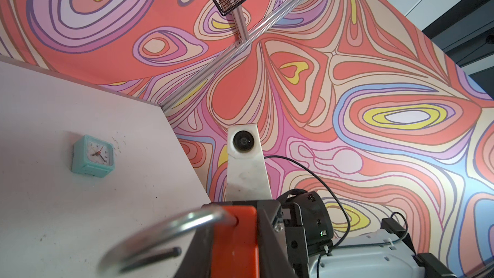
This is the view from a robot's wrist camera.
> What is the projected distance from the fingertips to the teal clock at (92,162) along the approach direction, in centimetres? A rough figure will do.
Something like 20 centimetres.
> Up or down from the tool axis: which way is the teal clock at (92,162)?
Shift down.
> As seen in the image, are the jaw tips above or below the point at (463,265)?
The jaw tips appear above the point at (463,265) in the image.
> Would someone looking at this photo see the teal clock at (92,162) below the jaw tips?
No.
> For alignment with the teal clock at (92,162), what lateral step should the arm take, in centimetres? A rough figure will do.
25 centimetres left, more or less.
